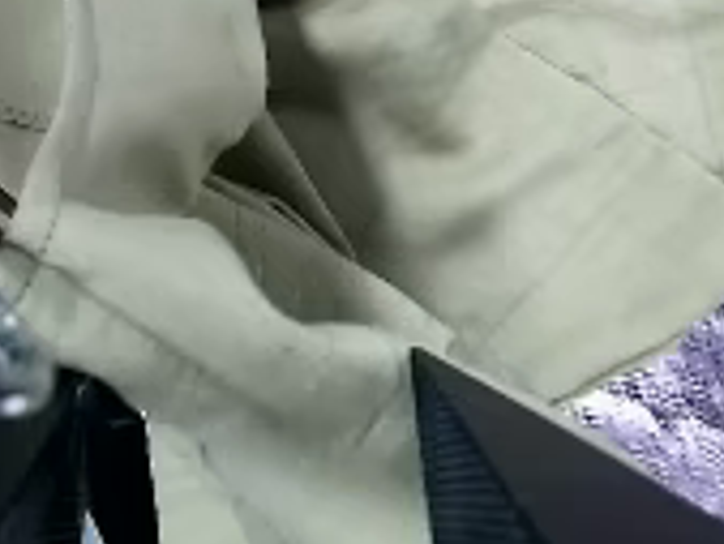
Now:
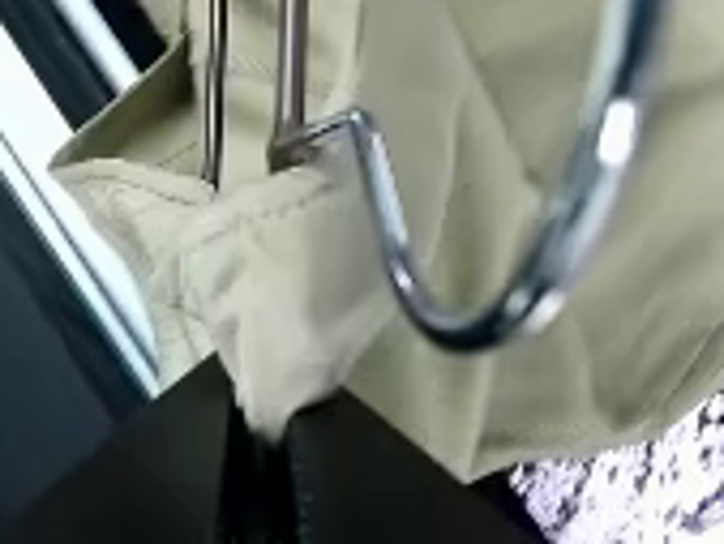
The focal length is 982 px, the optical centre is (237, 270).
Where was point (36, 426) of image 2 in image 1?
out of view
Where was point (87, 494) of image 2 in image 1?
on the gripper
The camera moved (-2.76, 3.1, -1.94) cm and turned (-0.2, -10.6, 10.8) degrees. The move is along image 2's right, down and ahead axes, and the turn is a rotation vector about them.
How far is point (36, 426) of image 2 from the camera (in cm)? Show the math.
Match in image 1: out of view, so can't triangulate
Depth ≈ 48.6 cm
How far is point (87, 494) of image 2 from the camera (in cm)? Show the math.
Match in image 1: it moves with the camera, so can't triangulate
Depth ≈ 15.1 cm
